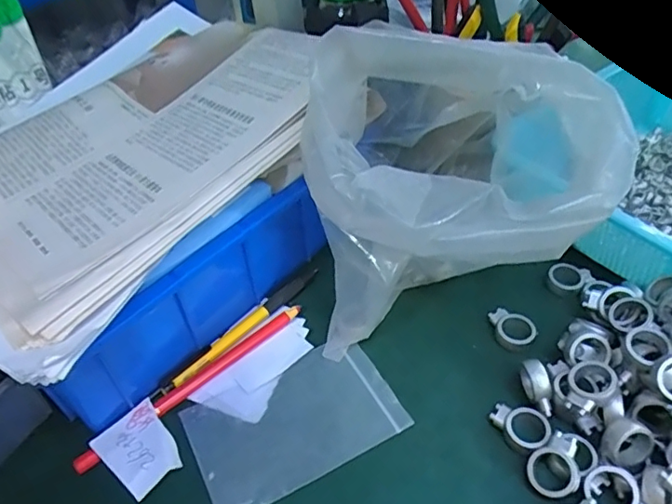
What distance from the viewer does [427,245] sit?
0.867 ft

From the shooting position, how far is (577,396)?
11.88 inches

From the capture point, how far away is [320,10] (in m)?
0.409

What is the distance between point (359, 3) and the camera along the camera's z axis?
39.2cm

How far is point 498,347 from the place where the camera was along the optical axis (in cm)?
35.9

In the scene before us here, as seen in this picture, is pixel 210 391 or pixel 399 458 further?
pixel 210 391

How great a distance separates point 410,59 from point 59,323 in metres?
0.244

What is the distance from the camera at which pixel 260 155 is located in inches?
12.72

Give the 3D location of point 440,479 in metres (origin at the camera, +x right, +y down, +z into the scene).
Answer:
(0.059, 0.128, 0.301)

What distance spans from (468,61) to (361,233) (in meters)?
0.125

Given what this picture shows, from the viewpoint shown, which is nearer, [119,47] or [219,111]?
[219,111]

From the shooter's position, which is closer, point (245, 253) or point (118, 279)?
point (118, 279)

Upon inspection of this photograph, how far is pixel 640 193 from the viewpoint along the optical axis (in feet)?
1.424

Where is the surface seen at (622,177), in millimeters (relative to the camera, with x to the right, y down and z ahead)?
(141, -37, 263)

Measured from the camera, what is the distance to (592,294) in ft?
1.162

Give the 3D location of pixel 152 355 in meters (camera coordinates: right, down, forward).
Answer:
(-0.124, 0.070, 0.360)

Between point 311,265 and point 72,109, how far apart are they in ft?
0.751

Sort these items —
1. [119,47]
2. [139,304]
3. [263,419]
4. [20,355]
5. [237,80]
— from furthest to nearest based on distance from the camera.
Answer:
[119,47] > [237,80] > [263,419] > [139,304] > [20,355]

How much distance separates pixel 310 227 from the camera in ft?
1.295

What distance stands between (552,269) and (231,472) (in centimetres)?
26.1

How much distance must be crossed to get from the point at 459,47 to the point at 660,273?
0.663ft

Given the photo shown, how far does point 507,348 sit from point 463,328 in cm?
3.2

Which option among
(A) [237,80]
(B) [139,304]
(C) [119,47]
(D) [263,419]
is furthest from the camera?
(C) [119,47]
